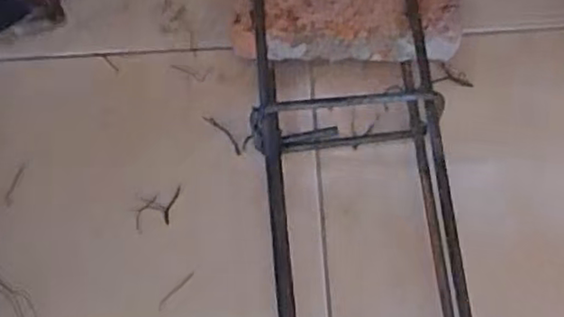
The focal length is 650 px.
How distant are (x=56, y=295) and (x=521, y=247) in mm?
354

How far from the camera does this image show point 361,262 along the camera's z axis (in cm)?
48.9

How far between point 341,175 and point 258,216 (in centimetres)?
7.3

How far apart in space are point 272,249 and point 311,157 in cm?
8.2

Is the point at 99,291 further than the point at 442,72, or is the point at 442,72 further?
the point at 442,72

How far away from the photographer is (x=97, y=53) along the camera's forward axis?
0.564m

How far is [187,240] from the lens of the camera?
506 millimetres

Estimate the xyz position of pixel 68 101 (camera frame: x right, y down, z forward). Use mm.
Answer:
(-182, -49, 554)

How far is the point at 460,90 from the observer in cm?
55.0

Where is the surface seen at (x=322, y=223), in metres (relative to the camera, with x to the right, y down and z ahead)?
(0.031, 0.050, 0.503)

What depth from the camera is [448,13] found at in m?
0.500

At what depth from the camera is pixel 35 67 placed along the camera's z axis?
0.564 m

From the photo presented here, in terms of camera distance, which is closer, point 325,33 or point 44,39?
point 325,33

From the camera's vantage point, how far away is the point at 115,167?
530 mm

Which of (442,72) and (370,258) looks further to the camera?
(442,72)

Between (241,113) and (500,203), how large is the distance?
0.729 ft

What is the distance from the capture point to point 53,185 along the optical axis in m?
0.526

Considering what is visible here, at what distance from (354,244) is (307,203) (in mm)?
48

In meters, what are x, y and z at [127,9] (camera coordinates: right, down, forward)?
(-0.137, -0.132, 0.572)

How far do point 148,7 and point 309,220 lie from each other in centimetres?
23.8

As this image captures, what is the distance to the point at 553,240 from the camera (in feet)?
1.647
